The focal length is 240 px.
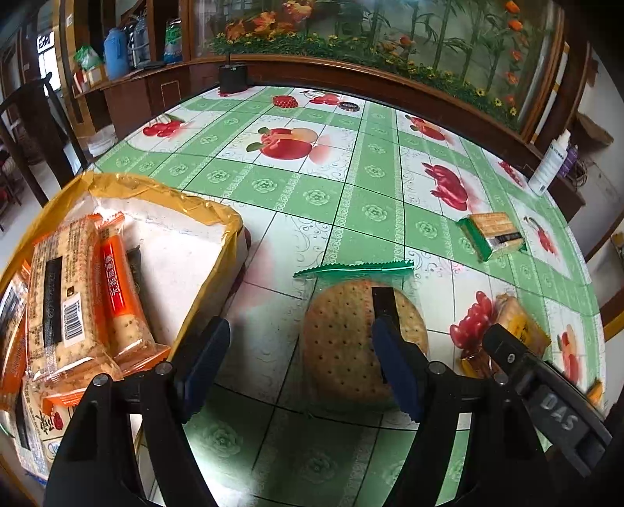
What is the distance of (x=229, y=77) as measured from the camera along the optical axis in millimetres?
351

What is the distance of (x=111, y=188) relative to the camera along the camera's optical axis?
0.493 ft

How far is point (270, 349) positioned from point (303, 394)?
0.103 ft

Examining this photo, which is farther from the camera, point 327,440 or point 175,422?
point 327,440

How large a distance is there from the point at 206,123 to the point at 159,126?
0.254 feet

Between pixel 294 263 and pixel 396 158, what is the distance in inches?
7.99

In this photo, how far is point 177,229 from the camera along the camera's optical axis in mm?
163

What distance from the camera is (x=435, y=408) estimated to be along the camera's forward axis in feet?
0.17

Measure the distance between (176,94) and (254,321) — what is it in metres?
1.37

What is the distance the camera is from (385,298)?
0.13m

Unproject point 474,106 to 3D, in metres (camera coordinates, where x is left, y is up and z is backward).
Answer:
(-0.827, 0.708, -0.746)

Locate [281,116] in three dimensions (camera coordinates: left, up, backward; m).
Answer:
(0.027, 0.201, -0.306)

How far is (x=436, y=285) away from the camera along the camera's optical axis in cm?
16.0

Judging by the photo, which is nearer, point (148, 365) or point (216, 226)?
point (148, 365)

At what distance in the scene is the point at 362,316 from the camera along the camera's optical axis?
126 mm

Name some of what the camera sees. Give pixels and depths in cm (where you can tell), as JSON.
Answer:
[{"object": "yellow-rimmed white box", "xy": [183, 249], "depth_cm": 15.8}, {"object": "dark chair", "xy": [35, 128]}, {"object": "green seal", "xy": [365, 268], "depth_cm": 15.4}]

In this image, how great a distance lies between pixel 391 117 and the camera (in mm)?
351

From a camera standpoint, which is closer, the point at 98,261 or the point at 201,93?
the point at 98,261
